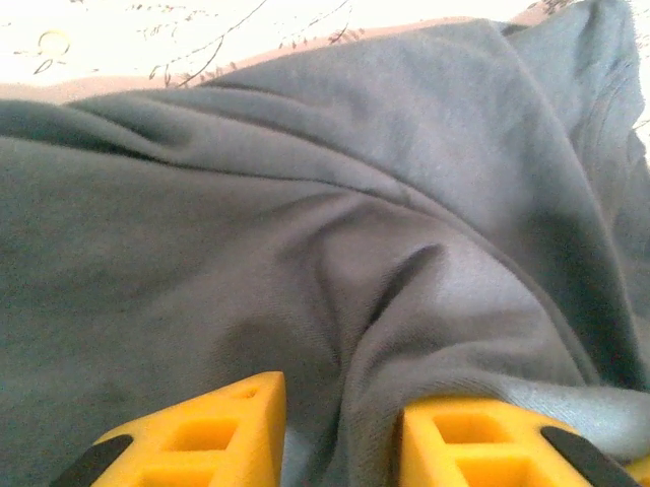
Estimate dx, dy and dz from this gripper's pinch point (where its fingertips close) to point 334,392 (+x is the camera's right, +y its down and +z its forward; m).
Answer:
(0.000, 0.008, 0.020)

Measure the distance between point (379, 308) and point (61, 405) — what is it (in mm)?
87

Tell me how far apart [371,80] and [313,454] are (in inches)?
5.08

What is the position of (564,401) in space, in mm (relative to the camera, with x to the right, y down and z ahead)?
(46, 31, 77)

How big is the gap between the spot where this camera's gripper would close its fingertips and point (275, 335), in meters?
0.027

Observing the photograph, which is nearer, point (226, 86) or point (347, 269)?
point (347, 269)

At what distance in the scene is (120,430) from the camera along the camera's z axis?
6.7cm

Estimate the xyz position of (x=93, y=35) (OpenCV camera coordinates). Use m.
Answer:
(-0.078, -0.070, 0.130)

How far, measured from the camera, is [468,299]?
4.09 inches

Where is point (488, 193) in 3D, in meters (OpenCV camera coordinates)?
(0.069, -0.022, 0.170)

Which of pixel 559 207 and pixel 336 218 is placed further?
pixel 559 207

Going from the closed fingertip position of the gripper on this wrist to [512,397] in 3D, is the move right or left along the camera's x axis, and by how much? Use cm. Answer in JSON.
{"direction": "right", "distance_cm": 3.2}

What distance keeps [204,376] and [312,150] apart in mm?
77

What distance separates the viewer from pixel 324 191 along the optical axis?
133 millimetres

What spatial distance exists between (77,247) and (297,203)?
64 millimetres

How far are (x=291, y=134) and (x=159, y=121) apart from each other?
0.142 ft

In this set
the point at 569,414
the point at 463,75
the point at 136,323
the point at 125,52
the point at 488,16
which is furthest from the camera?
the point at 488,16

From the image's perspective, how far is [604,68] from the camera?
0.208 m

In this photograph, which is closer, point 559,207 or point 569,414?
point 569,414

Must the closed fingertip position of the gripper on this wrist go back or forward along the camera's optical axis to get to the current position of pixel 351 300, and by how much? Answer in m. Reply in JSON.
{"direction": "forward", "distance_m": 0.020}

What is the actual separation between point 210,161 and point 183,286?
3.8 cm

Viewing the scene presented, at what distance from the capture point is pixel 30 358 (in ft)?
0.338

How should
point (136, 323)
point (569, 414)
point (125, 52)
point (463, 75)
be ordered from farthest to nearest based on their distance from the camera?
point (463, 75), point (125, 52), point (136, 323), point (569, 414)

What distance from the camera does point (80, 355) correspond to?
10.7 centimetres

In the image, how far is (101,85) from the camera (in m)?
0.130

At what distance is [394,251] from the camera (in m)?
0.117

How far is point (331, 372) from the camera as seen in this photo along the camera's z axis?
115mm
